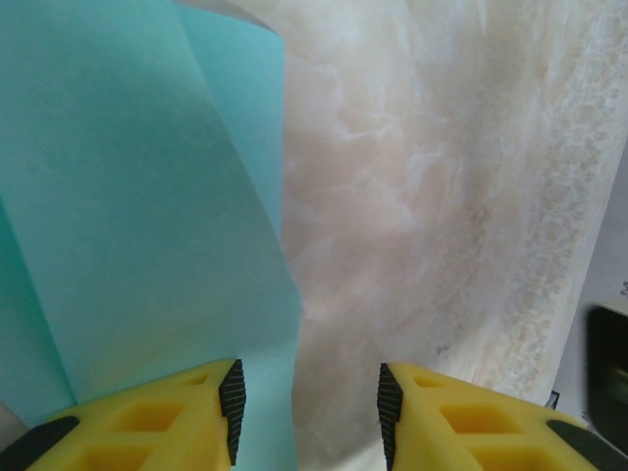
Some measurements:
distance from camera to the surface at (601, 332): 0.102m
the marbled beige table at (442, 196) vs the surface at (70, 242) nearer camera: the surface at (70, 242)
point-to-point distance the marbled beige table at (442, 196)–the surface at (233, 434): 0.113m
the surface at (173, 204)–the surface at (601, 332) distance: 0.113m
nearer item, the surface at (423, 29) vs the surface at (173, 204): the surface at (173, 204)
